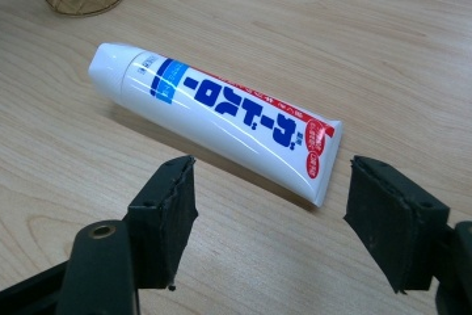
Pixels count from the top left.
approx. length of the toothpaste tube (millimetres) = 154
